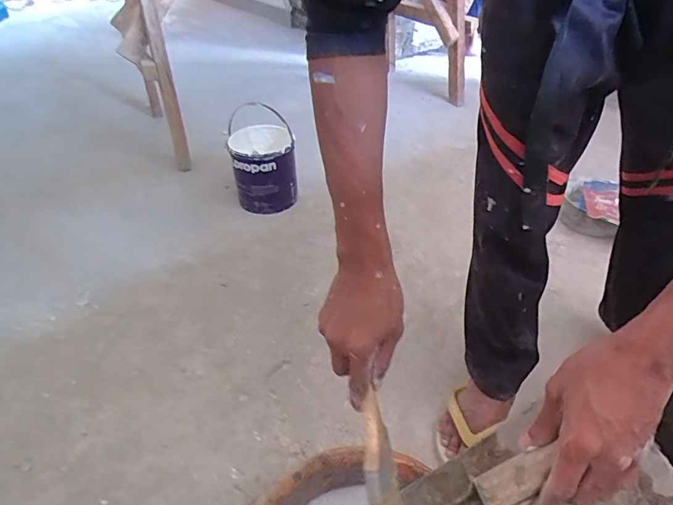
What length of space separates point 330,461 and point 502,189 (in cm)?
39.3

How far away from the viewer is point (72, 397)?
0.83 meters

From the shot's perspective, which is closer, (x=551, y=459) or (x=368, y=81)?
(x=551, y=459)

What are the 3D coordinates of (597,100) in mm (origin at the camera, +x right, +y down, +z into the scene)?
(308, -180, 529)

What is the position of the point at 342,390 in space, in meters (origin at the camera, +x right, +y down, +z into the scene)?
(0.011, 0.257, 0.834)

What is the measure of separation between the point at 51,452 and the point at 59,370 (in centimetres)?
18.6

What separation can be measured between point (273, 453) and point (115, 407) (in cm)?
30.9

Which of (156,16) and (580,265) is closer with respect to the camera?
(580,265)

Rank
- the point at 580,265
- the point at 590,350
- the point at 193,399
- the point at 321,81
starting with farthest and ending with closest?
1. the point at 580,265
2. the point at 193,399
3. the point at 321,81
4. the point at 590,350

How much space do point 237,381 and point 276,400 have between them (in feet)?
0.28

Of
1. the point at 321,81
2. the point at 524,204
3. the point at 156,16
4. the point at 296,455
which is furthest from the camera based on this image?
the point at 156,16

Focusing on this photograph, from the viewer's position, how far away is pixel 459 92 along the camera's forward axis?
1824 millimetres

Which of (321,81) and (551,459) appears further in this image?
(321,81)

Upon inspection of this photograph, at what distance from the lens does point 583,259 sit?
1119 mm

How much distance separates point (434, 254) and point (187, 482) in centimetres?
75.1

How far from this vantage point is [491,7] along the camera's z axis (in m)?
0.46

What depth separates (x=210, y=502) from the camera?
0.69 m

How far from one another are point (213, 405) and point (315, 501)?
31.6cm

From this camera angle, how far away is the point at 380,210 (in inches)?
16.12

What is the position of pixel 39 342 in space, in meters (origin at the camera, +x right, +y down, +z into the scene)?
(-0.614, 0.186, 0.926)

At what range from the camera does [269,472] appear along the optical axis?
72.0cm

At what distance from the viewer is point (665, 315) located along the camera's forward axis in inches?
11.45

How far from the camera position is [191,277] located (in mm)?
1090
